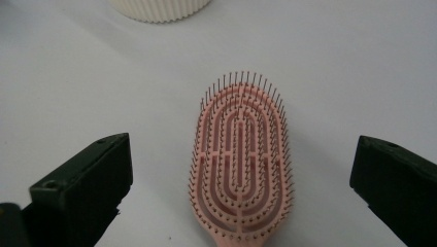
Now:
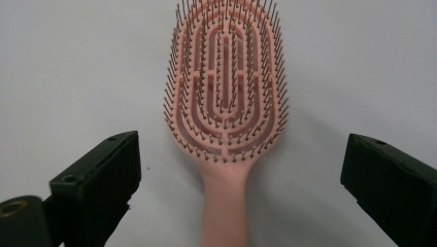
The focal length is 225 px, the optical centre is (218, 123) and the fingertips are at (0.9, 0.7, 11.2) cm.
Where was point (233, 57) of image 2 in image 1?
[246, 140]
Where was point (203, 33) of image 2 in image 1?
[222, 118]
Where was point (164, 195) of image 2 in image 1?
out of view
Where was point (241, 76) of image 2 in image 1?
[253, 158]
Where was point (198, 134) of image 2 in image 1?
[216, 211]
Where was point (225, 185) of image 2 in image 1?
out of view
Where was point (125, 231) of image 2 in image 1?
out of view
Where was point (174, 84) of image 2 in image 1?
[196, 162]
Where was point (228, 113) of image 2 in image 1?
[242, 192]
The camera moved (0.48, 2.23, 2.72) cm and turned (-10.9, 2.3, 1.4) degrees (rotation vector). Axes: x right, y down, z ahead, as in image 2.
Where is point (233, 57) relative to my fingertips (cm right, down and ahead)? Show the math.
Match in image 1: (246, 140)
Lens distortion: small
Without the rotation = (246, 140) rotated by (10.9, -2.3, -1.4) degrees = (237, 96)
Disparity in y = 96 - 57 = 39 px
Pixels from centre = 96 - 123 = -27 px
Depth = (focal length * move down - pixels from centre * move ahead) / disparity = (225 * 2.23 - (-27) * 2.72) / 39 = (501.75 - (-73.44)) / 39 = 575.19 / 39 = 14.7 cm
Right of the camera = (x - centre x) * depth / focal length = (233 - 218) * 14.7 / 225 = 1.0 cm
Down from the camera = (y - centre y) * depth / focal length = (57 - 123) * 14.7 / 225 = -4.3 cm
From the fingertips = (right, down, depth) - fingertips = (1.0, -4.3, 14.7) - (0.9, 0.7, 11.2) = (0.1, -5.0, 3.5) cm
Between the fingers? no
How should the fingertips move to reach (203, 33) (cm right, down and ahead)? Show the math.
Match in image 1: (222, 118)
Lens distortion: small
Without the rotation = (222, 118) rotated by (10.9, -2.3, -1.4) degrees = (212, 74)
Disparity in y = 74 - 33 = 41 px
Pixels from centre = 74 - 123 = -49 px
Depth = (focal length * move down - pixels from centre * move ahead) / disparity = (225 * 2.23 - (-49) * 2.72) / 41 = (501.75 - (-133.28)) / 41 = 635.03 / 41 = 15.5 cm
Right of the camera = (x - centre x) * depth / focal length = (203 - 218) * 15.5 / 225 = -1.0 cm
Down from the camera = (y - centre y) * depth / focal length = (33 - 123) * 15.5 / 225 = -6.2 cm
From the fingertips = (right, down, depth) - fingertips = (-1.0, -6.2, 15.5) - (0.9, 0.7, 11.2) = (-1.9, -6.9, 4.3) cm
Between the fingers? no
